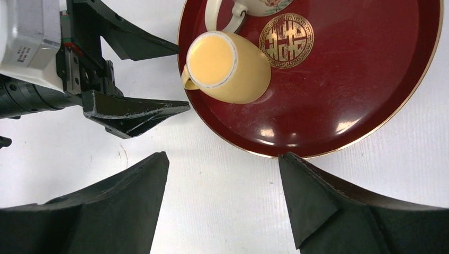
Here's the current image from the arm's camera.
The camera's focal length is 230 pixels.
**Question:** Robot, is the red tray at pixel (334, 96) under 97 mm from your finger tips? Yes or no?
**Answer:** No

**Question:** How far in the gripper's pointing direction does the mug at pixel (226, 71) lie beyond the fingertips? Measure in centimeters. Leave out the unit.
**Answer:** 10.2

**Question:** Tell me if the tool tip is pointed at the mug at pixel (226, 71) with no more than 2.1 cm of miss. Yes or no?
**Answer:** Yes

